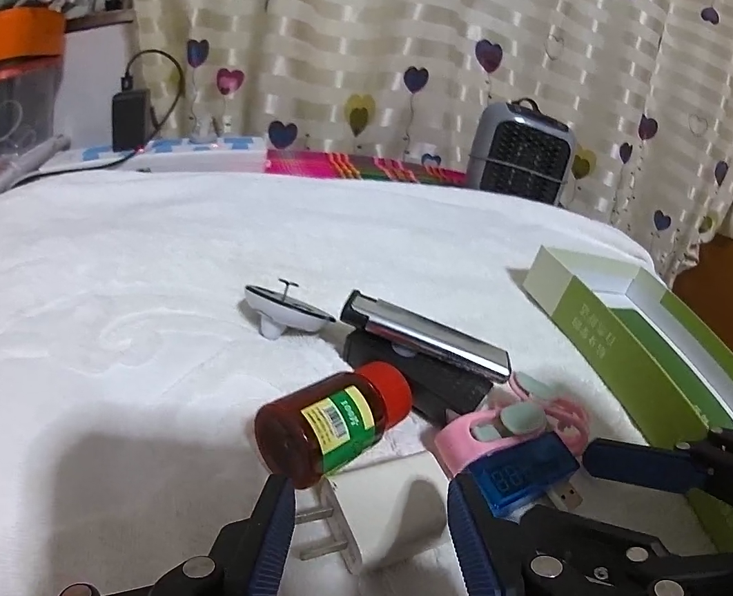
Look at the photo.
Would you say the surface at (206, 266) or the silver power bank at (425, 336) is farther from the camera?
The surface at (206, 266).
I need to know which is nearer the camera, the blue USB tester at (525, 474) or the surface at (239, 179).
The blue USB tester at (525, 474).
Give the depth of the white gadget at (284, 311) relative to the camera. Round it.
19 cm.
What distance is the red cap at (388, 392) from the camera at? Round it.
15 cm.
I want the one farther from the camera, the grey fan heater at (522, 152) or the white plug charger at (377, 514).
The grey fan heater.
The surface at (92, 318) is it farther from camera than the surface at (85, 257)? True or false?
False.
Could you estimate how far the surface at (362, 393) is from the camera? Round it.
14 cm.
